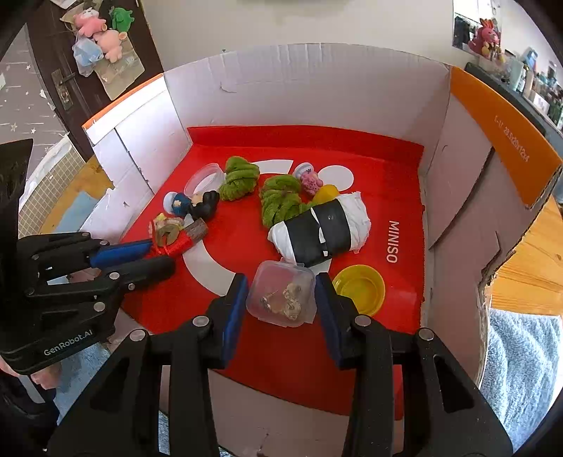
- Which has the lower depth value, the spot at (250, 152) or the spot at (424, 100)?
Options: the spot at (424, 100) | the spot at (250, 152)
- the spot at (424, 100)
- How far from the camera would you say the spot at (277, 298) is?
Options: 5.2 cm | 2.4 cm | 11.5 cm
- 11.5 cm
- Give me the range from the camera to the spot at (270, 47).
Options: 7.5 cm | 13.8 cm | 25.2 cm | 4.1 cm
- 13.8 cm
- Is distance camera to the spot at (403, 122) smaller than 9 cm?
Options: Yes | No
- No
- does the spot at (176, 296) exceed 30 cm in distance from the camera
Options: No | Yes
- No
